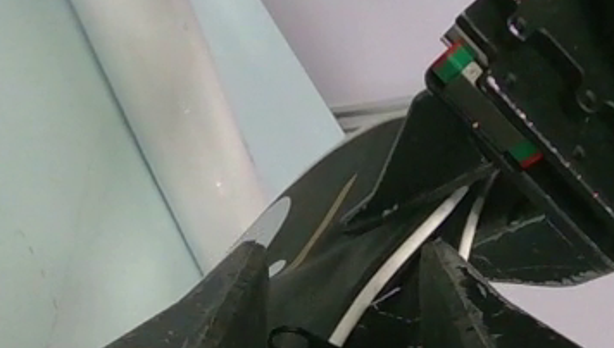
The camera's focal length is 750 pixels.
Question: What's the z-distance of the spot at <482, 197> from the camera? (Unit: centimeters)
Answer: The depth is 18.0 centimeters.

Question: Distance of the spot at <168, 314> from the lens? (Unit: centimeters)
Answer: 10.3 centimeters.

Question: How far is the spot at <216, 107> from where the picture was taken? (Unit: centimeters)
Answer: Depth: 50.0 centimeters.

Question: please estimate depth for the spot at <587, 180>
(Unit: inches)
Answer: Around 5.9 inches.

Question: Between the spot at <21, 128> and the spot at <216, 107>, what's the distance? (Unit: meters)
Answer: About 0.131 meters.

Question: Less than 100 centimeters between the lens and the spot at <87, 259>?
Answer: yes

